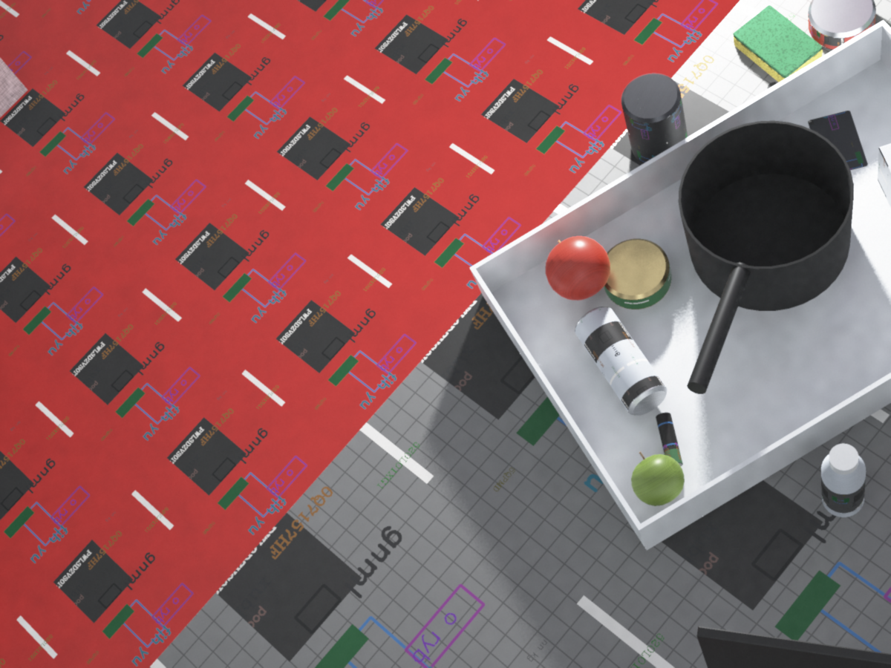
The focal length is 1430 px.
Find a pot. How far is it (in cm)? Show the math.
Location: (764, 222)
Endpoints: (691, 259), (848, 252)
Size in the image = sqrt((848 - 691)**2 + (259 - 252)**2) = 157 px
Physical size ~ 18.1 cm
Distance from the camera = focal length * physical size / size in the image = 1430 * 18.1 / 157 = 164.9 cm
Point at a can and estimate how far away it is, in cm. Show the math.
Location: (653, 115)
Endpoints: (645, 74), (663, 151)
Size in the image = sqrt((663 - 645)**2 + (151 - 74)**2) = 79 px
Physical size ~ 10.0 cm
Distance from the camera = focal length * physical size / size in the image = 1430 * 10.0 / 79 = 181.0 cm
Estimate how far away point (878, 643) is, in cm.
153.4
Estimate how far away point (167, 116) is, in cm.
326.5
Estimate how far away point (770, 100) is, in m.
1.79
